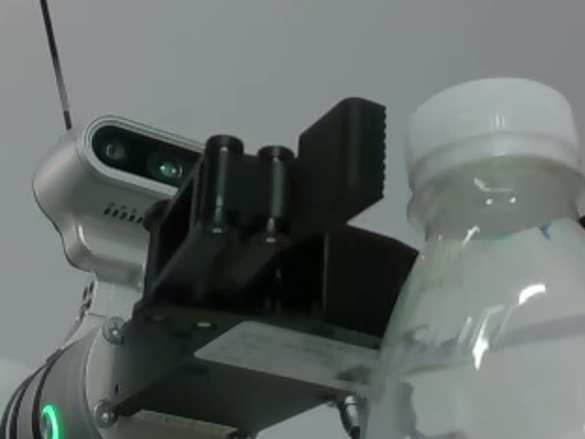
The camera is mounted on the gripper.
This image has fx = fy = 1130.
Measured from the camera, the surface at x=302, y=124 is 78.8 cm away.
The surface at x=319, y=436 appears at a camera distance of 80.2 cm.
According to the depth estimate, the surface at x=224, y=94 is 77.2 cm from the camera.
